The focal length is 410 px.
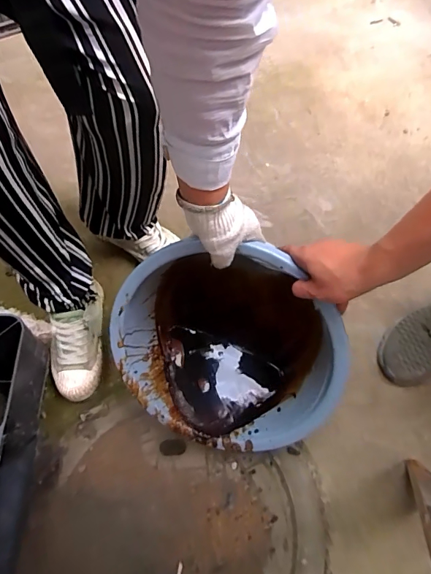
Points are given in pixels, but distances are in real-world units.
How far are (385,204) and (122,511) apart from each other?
2.767 ft

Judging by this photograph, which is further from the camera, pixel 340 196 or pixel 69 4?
pixel 340 196

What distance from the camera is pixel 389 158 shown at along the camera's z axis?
1.033 meters

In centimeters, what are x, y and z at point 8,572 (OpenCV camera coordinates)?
(-31.4, 43.2, 62.7)

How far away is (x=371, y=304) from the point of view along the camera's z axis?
2.736 ft

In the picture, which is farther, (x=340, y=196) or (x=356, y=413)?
(x=340, y=196)

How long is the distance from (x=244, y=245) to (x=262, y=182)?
53.3 centimetres

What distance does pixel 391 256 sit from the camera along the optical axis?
0.409m

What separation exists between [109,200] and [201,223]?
30.3 centimetres

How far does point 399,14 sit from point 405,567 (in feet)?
4.913

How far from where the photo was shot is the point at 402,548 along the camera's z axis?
661 millimetres

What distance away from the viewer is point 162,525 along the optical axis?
684 millimetres

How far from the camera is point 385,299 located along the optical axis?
2.783 feet

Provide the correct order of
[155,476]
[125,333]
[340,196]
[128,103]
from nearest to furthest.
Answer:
1. [128,103]
2. [125,333]
3. [155,476]
4. [340,196]

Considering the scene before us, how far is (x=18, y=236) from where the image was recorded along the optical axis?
1.912 ft

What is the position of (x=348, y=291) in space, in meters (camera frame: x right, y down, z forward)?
(0.149, 0.005, 0.462)

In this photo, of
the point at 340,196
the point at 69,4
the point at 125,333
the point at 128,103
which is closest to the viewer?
the point at 69,4

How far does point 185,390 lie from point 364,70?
1.053 metres

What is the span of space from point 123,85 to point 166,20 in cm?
20.7

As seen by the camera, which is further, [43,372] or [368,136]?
[368,136]

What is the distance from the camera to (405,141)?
1.060 m

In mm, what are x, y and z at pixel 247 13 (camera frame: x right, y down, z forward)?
(22, -186, 281)

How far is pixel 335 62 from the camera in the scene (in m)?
1.222
